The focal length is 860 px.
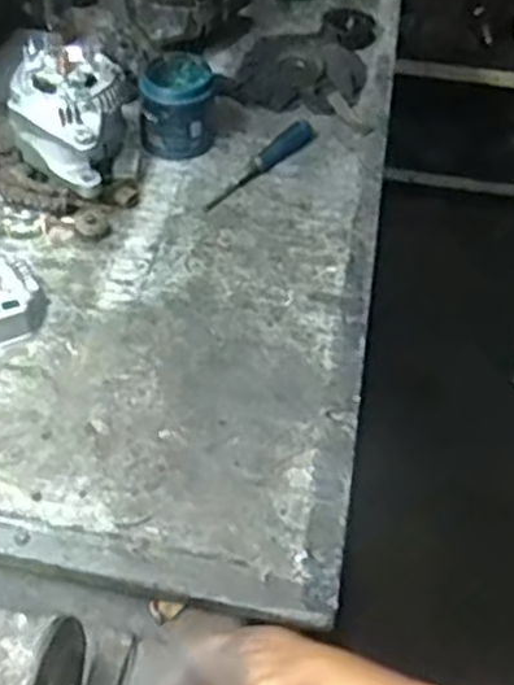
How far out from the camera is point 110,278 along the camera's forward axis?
922 mm

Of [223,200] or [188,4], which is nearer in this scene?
[223,200]

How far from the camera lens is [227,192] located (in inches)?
40.43

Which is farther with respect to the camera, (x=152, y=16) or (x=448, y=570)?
(x=448, y=570)

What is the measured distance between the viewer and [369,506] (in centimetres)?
219.4

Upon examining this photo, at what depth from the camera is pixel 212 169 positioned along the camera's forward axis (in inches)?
41.58

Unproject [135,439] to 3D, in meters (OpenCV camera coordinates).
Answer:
(-0.111, 0.087, 0.798)

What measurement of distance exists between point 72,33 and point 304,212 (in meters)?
0.537

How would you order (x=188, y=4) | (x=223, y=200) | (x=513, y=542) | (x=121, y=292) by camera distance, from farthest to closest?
(x=513, y=542) → (x=188, y=4) → (x=223, y=200) → (x=121, y=292)

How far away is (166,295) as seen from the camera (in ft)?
2.999

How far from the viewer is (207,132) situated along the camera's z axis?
108.7cm

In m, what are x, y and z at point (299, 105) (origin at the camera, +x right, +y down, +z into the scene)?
(0.058, -0.325, 1.158)

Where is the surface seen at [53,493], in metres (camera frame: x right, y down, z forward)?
(-0.175, 0.128, 0.756)

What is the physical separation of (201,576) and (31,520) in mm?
150

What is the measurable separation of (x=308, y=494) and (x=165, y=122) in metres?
0.499

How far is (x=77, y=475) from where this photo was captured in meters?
0.768

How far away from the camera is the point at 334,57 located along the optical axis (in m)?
1.195

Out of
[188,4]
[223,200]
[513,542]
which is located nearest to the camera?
[223,200]

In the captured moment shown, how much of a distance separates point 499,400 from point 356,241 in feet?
4.032

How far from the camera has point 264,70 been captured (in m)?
1.167

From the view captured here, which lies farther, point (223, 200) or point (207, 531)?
point (223, 200)

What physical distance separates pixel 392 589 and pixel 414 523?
161mm

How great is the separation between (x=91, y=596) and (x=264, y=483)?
0.171 metres
